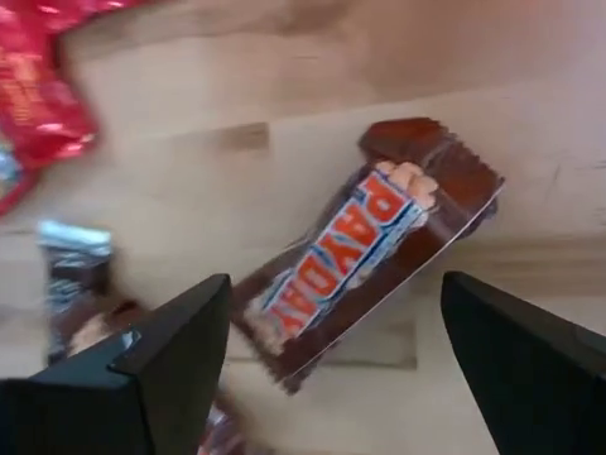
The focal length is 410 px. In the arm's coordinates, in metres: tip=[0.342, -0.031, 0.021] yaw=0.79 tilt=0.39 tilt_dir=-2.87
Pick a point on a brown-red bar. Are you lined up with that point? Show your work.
Brown-red bar: at (361, 258)
Where the gripper would land: (351, 290)
Gap right in the picture ≈ 0.004 m
Gap up in the picture ≈ 0.009 m
Picture right, in the arm's axes = (cos(yaw), sin(yaw)) = (cos(0.79), sin(0.79)) = (0.704, 0.710)
Picture up, in the arm's axes = (-sin(yaw), cos(yaw)) = (-0.710, 0.704)
Move = gap right · picture right + gap up · picture up = 0.004 · (0.704, 0.710) + 0.009 · (-0.710, 0.704) = (-0.004, 0.009) m
New position = tip + move = (0.342, -0.031) + (-0.004, 0.009) = (0.338, -0.022) m
Distance to move = √((-0.004)² + 0.009²) = 0.010 m
Lined up (within 0.02 m)? 0.010 < 0.02, so yes
